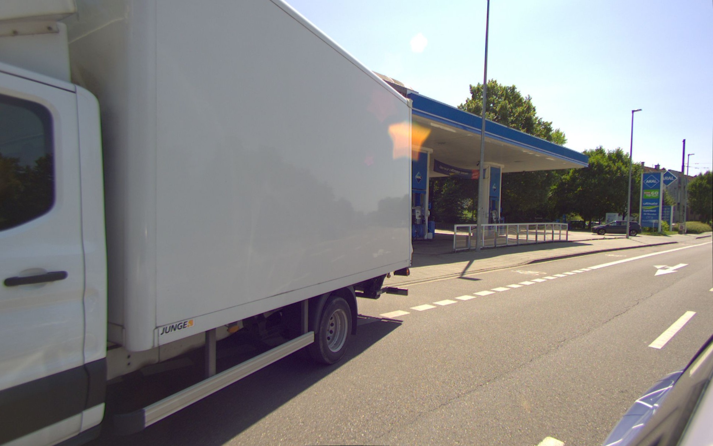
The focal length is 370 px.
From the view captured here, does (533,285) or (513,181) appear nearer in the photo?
(533,285)

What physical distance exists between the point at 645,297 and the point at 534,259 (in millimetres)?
6065

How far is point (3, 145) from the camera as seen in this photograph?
1.69 meters

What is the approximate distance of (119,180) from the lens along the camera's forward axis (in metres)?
2.17

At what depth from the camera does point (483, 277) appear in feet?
32.3

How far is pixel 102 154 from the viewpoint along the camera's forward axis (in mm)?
2024

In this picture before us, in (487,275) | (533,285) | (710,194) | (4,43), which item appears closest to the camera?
(4,43)

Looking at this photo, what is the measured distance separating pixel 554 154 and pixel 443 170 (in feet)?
20.9

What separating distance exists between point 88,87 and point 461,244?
678 inches

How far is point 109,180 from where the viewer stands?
87.0 inches

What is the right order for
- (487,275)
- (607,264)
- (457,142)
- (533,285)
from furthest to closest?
1. (457,142)
2. (607,264)
3. (487,275)
4. (533,285)

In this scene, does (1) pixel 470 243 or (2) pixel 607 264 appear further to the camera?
(1) pixel 470 243

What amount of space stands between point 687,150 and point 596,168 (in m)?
9.00

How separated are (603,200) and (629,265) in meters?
47.9

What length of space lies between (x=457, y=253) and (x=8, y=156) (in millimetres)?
13842

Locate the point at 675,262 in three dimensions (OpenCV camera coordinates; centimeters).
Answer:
(1208, 158, 1374)

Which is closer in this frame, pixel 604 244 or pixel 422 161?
pixel 422 161

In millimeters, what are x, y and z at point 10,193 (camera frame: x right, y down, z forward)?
(-1531, -109, 1654)

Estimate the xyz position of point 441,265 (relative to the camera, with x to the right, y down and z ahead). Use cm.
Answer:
(277, 139, 1140)

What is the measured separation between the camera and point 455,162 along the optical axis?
24388mm

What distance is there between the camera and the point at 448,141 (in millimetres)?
17465

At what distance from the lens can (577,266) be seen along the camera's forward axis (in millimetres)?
12246

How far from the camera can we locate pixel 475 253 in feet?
47.8
